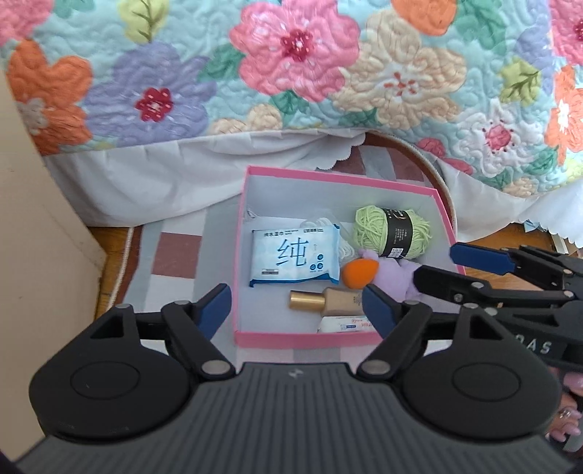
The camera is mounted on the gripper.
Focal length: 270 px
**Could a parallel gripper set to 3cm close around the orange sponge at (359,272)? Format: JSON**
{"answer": false}

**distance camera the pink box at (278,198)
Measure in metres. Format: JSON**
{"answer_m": 0.384}

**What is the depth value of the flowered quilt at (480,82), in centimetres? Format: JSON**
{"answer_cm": 22.9}

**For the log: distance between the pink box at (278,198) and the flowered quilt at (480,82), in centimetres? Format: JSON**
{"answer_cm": 31.2}

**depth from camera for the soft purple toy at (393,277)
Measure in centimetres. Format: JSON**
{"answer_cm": 36.0}

